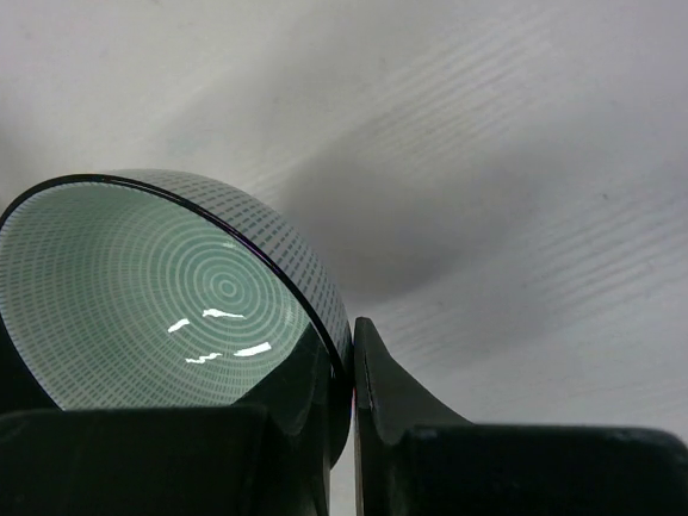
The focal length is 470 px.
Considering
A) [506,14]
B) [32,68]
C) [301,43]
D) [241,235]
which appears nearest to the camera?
[241,235]

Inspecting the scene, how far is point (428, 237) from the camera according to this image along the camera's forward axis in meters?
0.19

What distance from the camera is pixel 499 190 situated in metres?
0.18

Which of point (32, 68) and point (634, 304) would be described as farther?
point (32, 68)

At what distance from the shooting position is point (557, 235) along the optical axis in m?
0.18

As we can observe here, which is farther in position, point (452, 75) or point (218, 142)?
point (218, 142)

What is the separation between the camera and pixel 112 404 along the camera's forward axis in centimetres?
15.7

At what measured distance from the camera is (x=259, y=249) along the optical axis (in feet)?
0.34

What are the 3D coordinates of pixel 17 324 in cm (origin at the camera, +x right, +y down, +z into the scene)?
(-10.0, 2.1, 14.3)

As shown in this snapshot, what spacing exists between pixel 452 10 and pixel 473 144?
4.8 centimetres

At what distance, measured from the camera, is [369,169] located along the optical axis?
193 millimetres

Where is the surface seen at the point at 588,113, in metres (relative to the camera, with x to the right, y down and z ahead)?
(0.085, -0.050, 0.163)

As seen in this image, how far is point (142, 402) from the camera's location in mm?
163

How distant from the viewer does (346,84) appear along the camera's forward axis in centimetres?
18.8

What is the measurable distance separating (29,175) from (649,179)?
292 mm

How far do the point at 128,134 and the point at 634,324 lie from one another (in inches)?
9.29

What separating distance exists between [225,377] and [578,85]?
0.16 metres

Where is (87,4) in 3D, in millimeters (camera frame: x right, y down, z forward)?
(-117, -116, 216)

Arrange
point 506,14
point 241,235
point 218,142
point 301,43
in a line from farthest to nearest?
point 218,142, point 301,43, point 506,14, point 241,235

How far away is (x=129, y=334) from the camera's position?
166 millimetres

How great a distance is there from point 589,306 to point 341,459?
5.47 inches

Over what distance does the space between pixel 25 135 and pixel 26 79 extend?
1.11 inches

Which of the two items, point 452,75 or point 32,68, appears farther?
point 32,68
